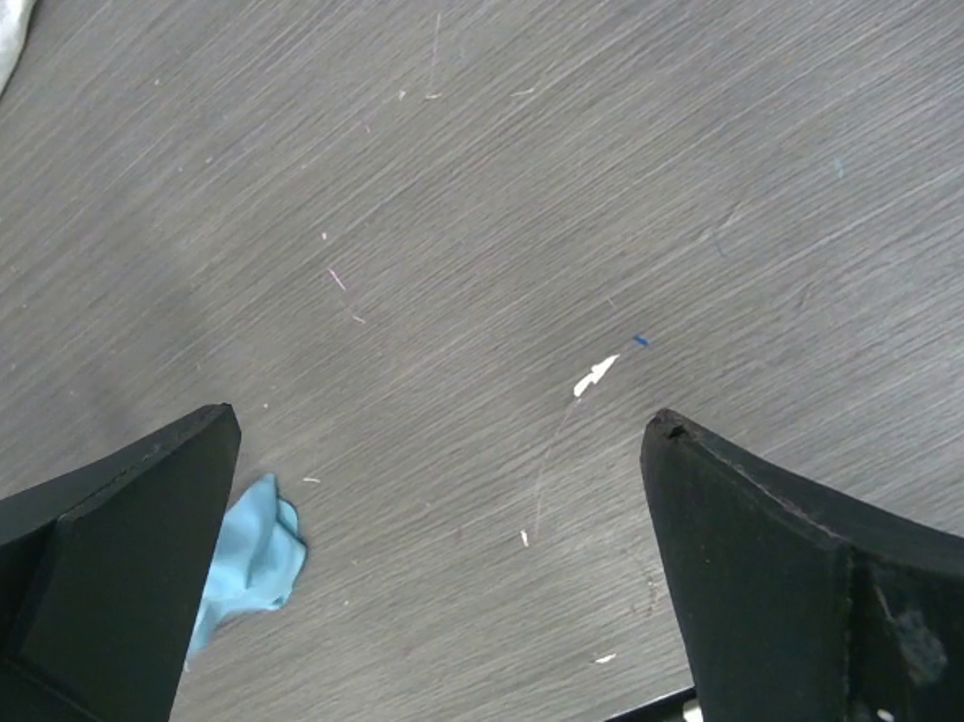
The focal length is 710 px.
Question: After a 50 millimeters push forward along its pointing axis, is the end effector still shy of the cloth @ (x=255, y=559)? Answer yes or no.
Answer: yes

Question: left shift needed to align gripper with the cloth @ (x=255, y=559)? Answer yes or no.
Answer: yes

